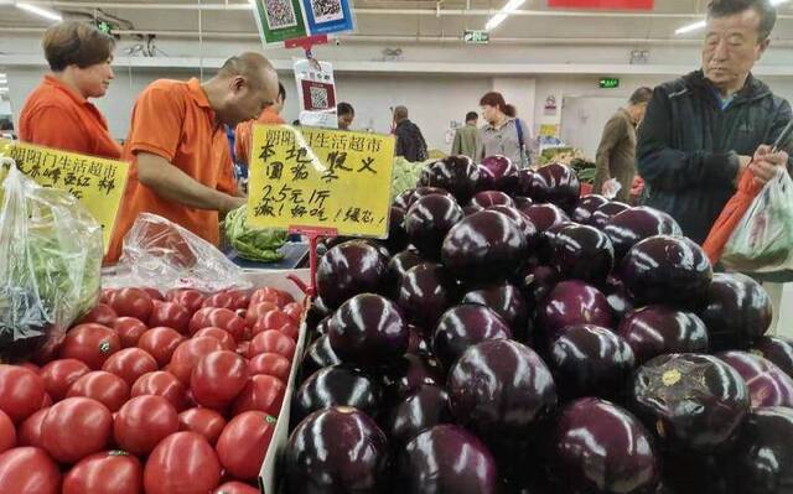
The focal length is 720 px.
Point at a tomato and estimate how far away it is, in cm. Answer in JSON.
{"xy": [245, 443], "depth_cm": 79.9}
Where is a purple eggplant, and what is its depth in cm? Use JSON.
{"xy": [663, 332], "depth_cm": 77.9}
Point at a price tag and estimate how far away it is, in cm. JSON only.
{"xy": [320, 180], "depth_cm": 109.1}
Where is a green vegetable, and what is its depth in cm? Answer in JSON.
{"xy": [253, 239], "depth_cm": 187.1}
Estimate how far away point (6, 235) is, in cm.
102.4
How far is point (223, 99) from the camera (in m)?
1.780
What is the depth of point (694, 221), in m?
1.696
